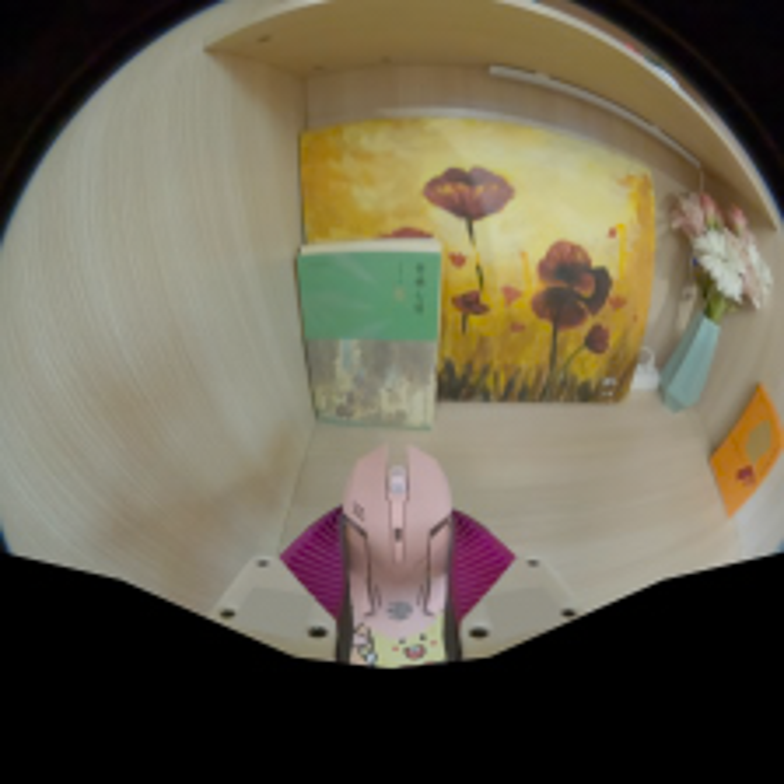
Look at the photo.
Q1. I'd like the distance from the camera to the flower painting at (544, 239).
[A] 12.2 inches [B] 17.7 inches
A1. A

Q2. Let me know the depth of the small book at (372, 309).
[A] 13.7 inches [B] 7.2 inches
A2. A

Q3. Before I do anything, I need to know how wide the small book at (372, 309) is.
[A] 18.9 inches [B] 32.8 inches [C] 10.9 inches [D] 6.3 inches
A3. D

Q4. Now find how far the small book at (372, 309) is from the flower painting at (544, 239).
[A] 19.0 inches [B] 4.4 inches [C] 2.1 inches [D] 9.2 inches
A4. D

